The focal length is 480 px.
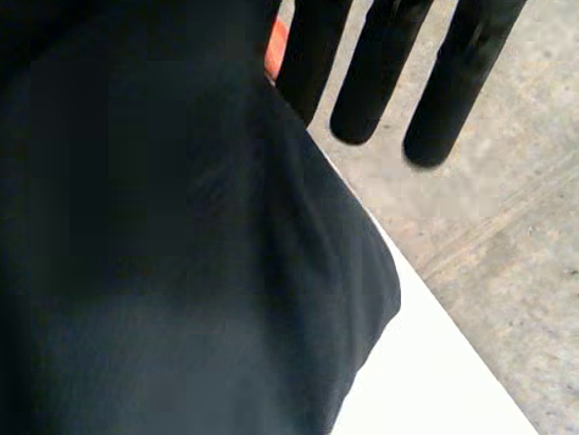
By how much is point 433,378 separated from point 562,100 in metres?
0.453

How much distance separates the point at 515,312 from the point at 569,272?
0.262ft

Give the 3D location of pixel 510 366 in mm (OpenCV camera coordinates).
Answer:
(270, 182, 614)

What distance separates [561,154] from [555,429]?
13.01 inches

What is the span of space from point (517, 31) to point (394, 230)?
0.325 m

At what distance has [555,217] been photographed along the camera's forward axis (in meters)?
0.616

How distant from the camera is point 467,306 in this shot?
64.7 centimetres

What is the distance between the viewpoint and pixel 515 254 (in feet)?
2.068

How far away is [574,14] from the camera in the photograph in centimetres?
64.1

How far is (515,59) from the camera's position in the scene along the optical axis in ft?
2.185

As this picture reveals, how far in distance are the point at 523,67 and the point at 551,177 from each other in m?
0.157

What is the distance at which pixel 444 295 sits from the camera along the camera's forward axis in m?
0.662

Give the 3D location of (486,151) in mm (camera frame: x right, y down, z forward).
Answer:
(268, -90, 664)

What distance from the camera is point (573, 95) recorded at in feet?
2.058

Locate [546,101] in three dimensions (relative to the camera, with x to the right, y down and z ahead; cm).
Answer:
(33.7, -15.2, 64.0)

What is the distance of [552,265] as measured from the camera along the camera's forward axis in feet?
2.000

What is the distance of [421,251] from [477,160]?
147 mm

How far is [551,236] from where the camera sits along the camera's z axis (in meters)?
0.615
